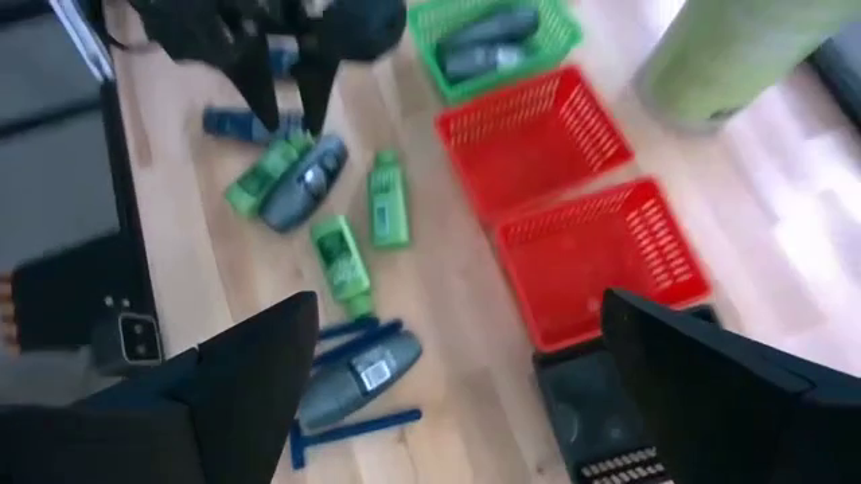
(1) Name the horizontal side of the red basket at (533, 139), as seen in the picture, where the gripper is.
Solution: Left.
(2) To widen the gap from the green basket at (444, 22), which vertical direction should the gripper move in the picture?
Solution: Down.
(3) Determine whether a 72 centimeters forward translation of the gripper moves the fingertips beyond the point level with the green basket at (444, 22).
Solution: Yep.
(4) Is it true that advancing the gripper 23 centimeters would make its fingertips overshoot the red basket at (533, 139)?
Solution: Nope.
